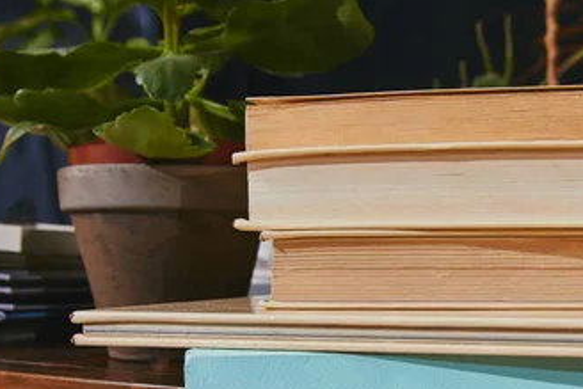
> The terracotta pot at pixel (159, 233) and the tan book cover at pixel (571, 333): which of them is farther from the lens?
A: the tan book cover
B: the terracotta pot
B: the terracotta pot
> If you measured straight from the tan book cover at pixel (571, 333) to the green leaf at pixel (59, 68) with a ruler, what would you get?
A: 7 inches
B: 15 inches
B: 15 inches
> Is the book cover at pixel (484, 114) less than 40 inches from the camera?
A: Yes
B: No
A: Yes
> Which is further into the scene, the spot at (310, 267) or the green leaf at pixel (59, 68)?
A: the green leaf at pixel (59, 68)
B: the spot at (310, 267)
A: the green leaf at pixel (59, 68)
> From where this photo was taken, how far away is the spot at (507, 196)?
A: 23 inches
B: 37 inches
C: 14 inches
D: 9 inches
A: 23 inches
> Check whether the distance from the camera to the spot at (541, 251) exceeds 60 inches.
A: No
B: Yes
A: No
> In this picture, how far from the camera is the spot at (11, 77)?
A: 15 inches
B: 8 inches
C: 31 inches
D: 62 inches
C: 31 inches
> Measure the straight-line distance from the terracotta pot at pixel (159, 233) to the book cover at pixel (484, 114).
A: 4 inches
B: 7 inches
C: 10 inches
C: 10 inches
